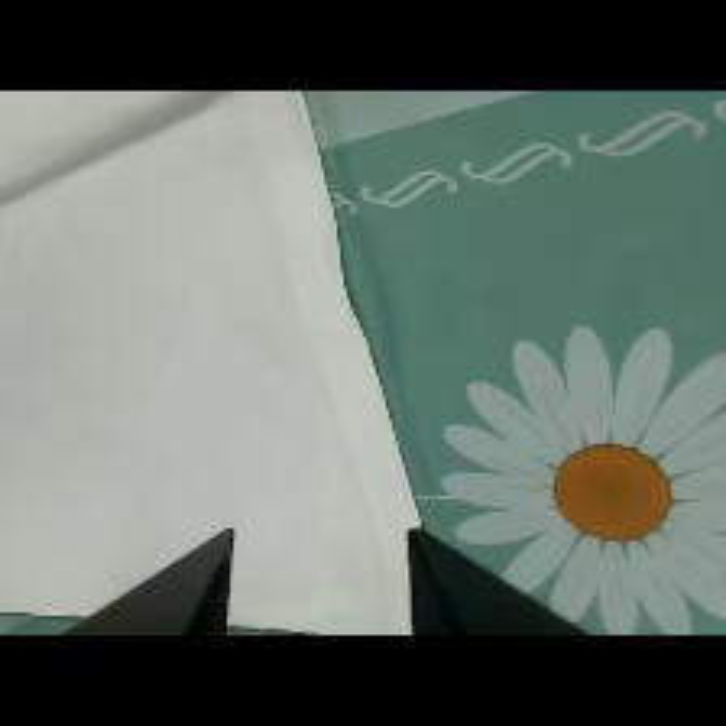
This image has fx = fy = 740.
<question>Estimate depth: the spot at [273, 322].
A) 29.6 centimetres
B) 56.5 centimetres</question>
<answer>A) 29.6 centimetres</answer>
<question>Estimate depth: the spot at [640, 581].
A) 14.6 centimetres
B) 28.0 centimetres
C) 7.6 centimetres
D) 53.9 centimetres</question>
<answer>B) 28.0 centimetres</answer>
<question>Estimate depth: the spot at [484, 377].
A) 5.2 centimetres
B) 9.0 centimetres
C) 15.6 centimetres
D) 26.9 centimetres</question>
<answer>D) 26.9 centimetres</answer>
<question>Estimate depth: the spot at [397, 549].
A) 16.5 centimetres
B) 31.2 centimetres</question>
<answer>B) 31.2 centimetres</answer>
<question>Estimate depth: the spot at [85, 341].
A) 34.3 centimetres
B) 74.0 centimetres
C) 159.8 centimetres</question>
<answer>A) 34.3 centimetres</answer>
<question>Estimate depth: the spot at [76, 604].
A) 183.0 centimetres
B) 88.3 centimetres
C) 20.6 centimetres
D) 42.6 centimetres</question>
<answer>D) 42.6 centimetres</answer>
